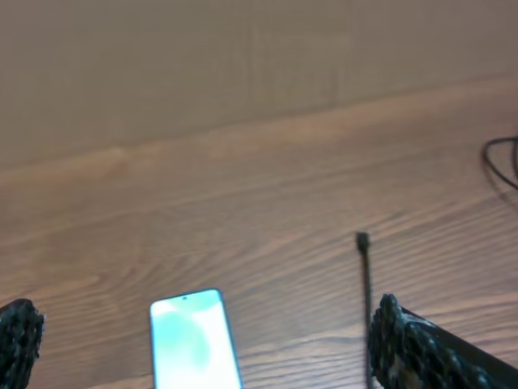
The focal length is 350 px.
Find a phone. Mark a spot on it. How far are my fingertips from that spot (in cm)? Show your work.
Where the fingertips would meet: pixel (206, 319), depth ~ 9.5 cm
Phone: pixel (193, 354), depth ~ 32.0 cm
Forward = object depth - fingertip depth = 32.0 - 9.5 = 22.5 cm
Right of the fingertips ~ -1.4 cm
Down from the fingertips ~ 11.2 cm
Distance = sqrt(forward**2 + right**2 + down**2) = sqrt(22.5**2 + (-1.4)**2 + 11.2**2) = 25.2 cm
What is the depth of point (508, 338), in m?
0.311
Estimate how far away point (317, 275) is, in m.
0.377
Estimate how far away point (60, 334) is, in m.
0.357
